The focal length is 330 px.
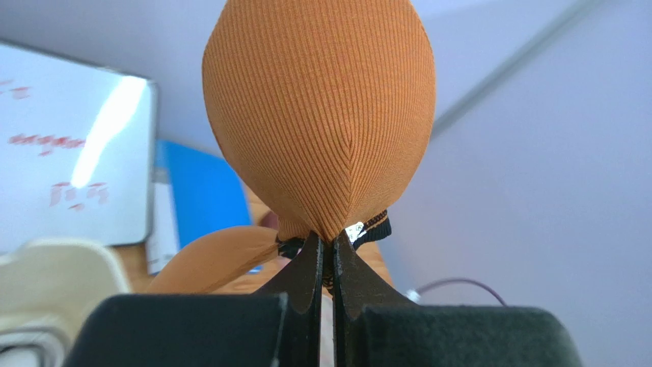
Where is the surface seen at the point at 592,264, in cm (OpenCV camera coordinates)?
(58.3, 17.2, 72.7)

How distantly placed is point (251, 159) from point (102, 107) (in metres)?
0.579

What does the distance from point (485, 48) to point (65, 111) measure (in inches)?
35.49

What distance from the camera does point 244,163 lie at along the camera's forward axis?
11.7cm

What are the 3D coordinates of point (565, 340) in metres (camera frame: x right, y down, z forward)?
(0.023, 0.015, 0.031)

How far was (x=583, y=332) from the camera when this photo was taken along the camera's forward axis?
723mm

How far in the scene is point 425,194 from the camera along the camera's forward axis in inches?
39.69

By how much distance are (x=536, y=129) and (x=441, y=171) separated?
264mm

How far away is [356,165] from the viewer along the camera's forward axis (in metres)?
0.109

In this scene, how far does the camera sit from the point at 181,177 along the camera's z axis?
2.366ft

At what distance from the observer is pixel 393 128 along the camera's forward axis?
11.1 centimetres

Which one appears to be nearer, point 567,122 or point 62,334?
point 62,334

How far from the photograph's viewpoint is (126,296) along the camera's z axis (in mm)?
34

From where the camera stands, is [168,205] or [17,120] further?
[168,205]

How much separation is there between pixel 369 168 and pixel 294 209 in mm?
31

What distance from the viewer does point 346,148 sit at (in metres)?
0.106

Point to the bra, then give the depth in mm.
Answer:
(320, 114), 104 mm

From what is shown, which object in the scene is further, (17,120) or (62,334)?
(17,120)
